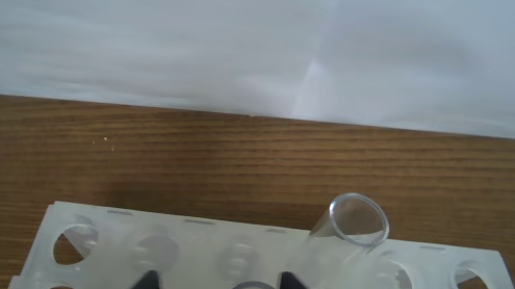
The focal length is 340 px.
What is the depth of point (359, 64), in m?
0.243
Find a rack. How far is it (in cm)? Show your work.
Location: (99, 256)
Opposite edges: (13, 278), (510, 278)
Apparent size = 510 − 13 = 497 px
Physical size ≈ 18.4 cm
Distance = focal length × physical size / apparent size = 340 × 18.4 / 497 = 12.6 cm
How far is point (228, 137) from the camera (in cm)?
27.8
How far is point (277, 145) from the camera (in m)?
0.277
